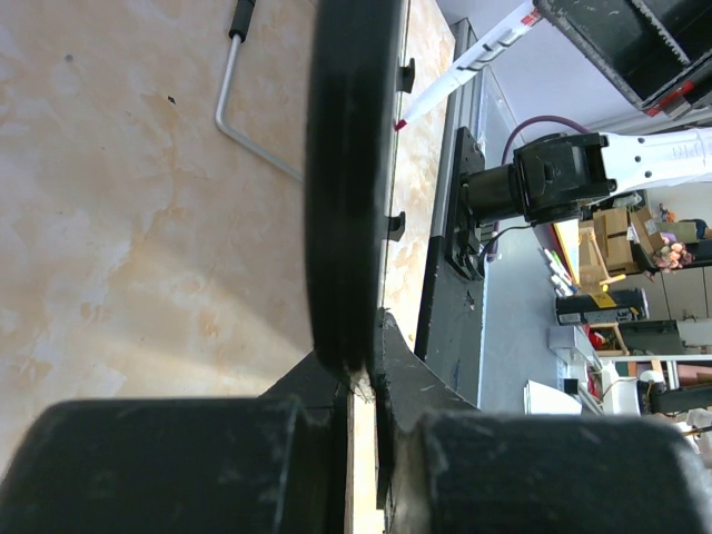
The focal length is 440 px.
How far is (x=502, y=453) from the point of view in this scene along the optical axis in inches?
1.28

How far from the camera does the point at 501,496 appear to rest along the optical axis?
0.100ft

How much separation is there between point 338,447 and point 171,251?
0.195 metres

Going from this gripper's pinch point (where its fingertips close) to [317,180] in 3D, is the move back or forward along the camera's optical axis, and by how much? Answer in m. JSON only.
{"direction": "back", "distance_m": 0.094}

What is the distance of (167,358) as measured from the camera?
0.206m

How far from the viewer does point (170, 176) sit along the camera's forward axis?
0.721ft

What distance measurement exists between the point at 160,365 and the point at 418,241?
28.4cm

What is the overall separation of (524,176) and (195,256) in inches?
14.03

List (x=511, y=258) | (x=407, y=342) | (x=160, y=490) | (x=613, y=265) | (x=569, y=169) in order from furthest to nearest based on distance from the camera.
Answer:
(x=613, y=265), (x=511, y=258), (x=569, y=169), (x=407, y=342), (x=160, y=490)

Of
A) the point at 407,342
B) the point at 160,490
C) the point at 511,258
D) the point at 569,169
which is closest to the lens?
the point at 160,490

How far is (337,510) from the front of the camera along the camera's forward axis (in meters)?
0.065

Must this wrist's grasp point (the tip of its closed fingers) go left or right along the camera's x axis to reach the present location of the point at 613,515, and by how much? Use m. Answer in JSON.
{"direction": "right", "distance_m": 0.017}

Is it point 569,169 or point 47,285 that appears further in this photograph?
point 569,169

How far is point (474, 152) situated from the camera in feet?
1.847

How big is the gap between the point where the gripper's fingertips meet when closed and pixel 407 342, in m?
0.249

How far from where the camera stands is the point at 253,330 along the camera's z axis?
0.818 ft

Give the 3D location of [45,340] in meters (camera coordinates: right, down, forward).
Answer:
(-0.123, 0.028, 0.166)

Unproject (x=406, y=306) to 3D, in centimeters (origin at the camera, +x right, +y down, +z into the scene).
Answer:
(4.1, 3.5, 39.6)

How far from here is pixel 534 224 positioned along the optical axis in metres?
0.473

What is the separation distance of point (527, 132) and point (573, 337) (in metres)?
0.387

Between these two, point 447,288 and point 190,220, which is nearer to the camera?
point 190,220

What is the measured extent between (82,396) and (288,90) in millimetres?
227

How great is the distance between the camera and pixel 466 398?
1.501 ft

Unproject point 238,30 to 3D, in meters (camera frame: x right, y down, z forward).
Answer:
(-0.076, -0.146, 0.266)

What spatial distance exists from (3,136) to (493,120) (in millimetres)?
655

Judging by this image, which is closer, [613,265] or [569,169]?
[569,169]

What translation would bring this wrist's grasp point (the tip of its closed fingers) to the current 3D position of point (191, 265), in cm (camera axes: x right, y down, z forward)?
(-8.8, -2.0, 7.4)
